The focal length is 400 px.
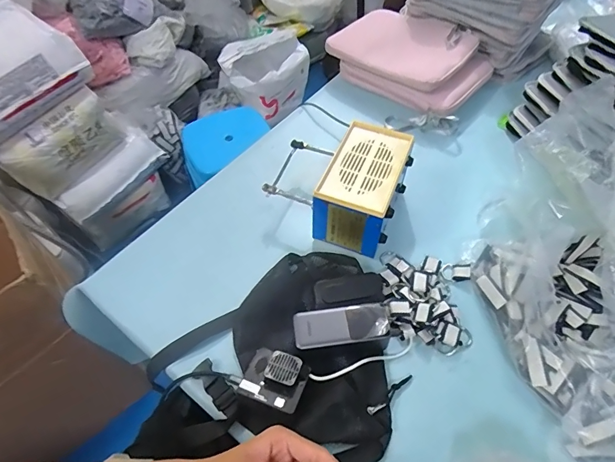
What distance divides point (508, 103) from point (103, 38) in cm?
131.8

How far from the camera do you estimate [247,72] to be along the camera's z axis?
1.731 metres

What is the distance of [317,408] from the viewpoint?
19.27 inches

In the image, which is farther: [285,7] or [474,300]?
[285,7]

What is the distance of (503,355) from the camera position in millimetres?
557

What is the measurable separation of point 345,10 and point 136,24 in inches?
43.36

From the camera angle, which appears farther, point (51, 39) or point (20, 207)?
point (20, 207)

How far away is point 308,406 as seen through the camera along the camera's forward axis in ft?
1.607

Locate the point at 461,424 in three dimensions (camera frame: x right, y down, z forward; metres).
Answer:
(0.198, 0.249, 0.512)

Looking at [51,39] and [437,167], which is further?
[51,39]

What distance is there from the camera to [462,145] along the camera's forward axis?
2.664ft

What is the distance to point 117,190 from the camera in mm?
1345

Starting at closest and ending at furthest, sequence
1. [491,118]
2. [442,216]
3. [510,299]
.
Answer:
[510,299]
[442,216]
[491,118]

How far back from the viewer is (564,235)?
0.557 meters

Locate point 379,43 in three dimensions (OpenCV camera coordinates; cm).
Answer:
(16.2, -41.9, 89.2)

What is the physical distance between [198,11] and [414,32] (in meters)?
1.103

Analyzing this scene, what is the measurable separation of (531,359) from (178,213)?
0.609 metres

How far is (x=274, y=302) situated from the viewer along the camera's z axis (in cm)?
60.1

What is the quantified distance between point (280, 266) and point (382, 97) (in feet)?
1.611

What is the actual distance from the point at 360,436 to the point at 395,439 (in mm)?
45

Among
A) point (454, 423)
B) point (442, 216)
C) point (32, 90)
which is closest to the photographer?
point (454, 423)

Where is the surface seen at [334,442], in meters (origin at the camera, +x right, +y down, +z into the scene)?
(0.033, 0.259, 0.487)

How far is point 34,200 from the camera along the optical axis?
5.211 ft
